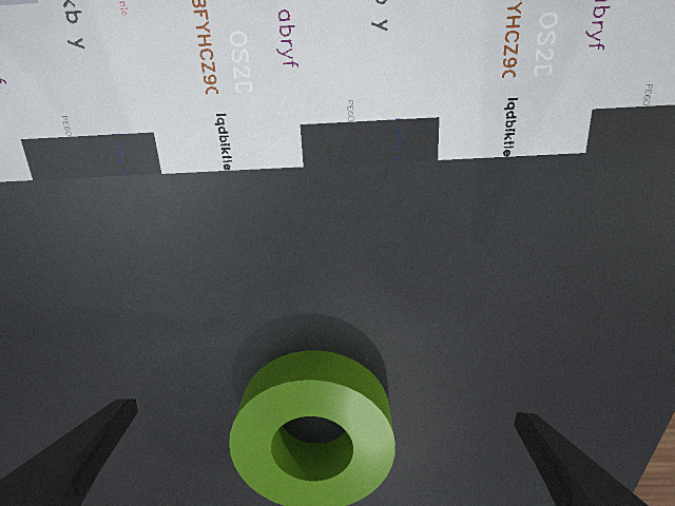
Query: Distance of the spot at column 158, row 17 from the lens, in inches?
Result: Roughly 4.7 in from the viewpoint.
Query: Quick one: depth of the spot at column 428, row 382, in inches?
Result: Around 6.3 in.
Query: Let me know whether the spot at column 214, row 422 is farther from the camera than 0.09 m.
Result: Yep.
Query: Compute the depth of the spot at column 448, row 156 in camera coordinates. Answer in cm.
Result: The spot at column 448, row 156 sits about 13.0 cm away.
